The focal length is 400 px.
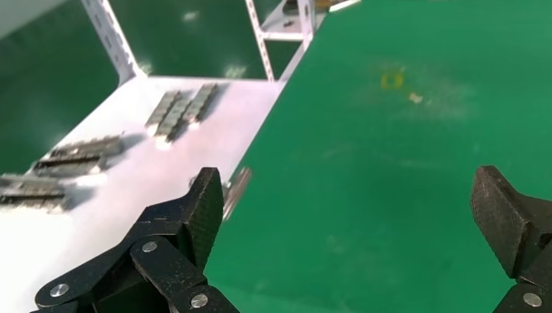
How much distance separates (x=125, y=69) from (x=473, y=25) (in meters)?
0.70

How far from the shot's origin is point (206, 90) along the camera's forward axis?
790 mm

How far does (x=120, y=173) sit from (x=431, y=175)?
1.603ft

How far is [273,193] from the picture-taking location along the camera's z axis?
1.434 ft

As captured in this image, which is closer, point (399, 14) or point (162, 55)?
point (399, 14)

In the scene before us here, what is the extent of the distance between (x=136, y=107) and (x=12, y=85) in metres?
2.12

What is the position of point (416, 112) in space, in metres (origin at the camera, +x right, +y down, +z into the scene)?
(0.180, -0.056, 0.488)

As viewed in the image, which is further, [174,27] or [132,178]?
[174,27]

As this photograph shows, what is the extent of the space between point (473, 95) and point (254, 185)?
1.009 ft

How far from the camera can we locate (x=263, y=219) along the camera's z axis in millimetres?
415

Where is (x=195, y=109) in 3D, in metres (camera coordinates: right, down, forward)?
(-0.146, -0.087, 0.746)

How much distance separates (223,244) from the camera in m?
0.40

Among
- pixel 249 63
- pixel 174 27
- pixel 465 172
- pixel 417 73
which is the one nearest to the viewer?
pixel 465 172

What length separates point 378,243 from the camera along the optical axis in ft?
1.20

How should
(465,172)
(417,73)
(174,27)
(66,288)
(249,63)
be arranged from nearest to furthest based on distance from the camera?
(66,288) < (465,172) < (417,73) < (249,63) < (174,27)

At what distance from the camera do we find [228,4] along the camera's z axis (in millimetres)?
2924

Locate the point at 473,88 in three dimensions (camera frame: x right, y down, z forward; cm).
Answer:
(26.5, -9.1, 50.2)

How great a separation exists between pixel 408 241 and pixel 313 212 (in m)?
0.10

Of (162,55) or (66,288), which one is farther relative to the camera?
(162,55)

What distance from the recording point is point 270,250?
385mm

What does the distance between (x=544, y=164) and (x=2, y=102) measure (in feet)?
8.79

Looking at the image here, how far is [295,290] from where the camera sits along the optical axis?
0.35 metres

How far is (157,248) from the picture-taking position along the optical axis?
110 mm
